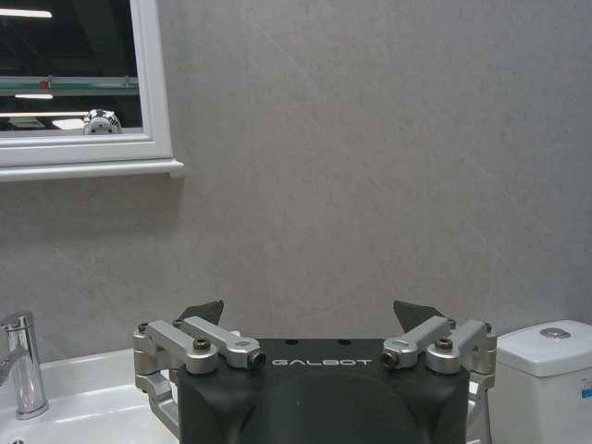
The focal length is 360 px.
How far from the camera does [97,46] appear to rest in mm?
706

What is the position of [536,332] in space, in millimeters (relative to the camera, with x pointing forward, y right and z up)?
(1024, 714, -315)

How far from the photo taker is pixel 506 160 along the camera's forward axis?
41.99 inches

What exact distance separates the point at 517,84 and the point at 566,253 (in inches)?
21.89

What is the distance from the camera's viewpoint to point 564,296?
1.124m

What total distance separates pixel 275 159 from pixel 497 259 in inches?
28.66

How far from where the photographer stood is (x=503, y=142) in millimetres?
1063

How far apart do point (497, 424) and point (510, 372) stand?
17.6 centimetres

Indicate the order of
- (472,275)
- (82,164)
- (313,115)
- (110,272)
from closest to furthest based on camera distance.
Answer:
(82,164) < (110,272) < (313,115) < (472,275)

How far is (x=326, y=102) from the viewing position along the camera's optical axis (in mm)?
906

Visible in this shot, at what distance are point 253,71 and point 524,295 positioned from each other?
1017 millimetres

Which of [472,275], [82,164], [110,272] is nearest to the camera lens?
[82,164]

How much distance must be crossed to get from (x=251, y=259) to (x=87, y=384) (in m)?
0.424

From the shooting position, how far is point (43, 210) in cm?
73.1

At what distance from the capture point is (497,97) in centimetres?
105.3

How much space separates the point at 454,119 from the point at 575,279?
2.186 ft

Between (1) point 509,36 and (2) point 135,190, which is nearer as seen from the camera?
(2) point 135,190

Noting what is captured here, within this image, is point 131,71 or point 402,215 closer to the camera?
point 131,71

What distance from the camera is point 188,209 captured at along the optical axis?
809 millimetres

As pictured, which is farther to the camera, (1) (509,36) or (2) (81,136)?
(1) (509,36)

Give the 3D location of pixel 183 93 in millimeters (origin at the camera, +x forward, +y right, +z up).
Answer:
(809, -242, 295)

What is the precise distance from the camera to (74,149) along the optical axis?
2.118ft

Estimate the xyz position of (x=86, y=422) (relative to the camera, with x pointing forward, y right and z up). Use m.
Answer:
(0.644, -0.370, -0.361)
